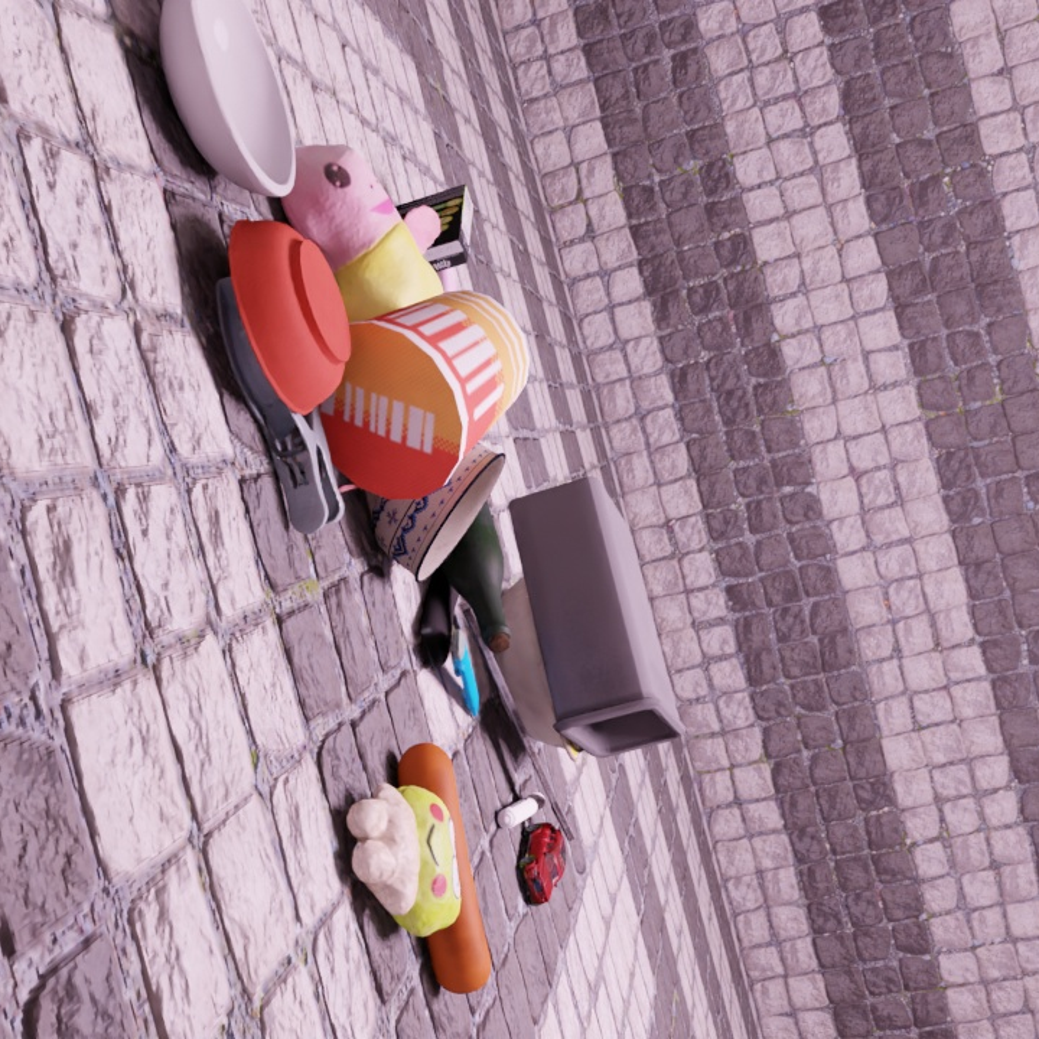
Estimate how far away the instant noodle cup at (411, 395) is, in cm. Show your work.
Edge pixels: (326, 399), (517, 399)
Actual size ~ 13.1 cm
Apparent size = 517 - 326 = 191 px
Focal length ~ 1320 px
Distance from the camera = focal length * actual size / apparent size = 1320 * 13.1 / 191 = 90.5 cm
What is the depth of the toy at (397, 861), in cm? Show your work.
Edge pixels: (412, 785), (412, 935)
Actual size ~ 9.1 cm
Apparent size = 935 - 785 = 150 px
Distance from the camera = focal length * actual size / apparent size = 1320 * 9.1 / 150 = 80.1 cm
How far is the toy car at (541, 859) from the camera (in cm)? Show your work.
Edge pixels: (551, 823), (532, 905)
Actual size ~ 7.5 cm
Apparent size = sqrt((551 - 532)**2 + (905 - 823)**2) = 84 px
Distance from the camera = focal length * actual size / apparent size = 1320 * 7.5 / 84 = 117.9 cm
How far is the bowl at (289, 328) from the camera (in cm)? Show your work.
Edge pixels: (241, 220), (310, 412)
Actual size ~ 12.3 cm
Apparent size = sqrt((310 - 241)**2 + (412 - 220)**2) = 204 px
Distance from the camera = focal length * actual size / apparent size = 1320 * 12.3 / 204 = 79.6 cm
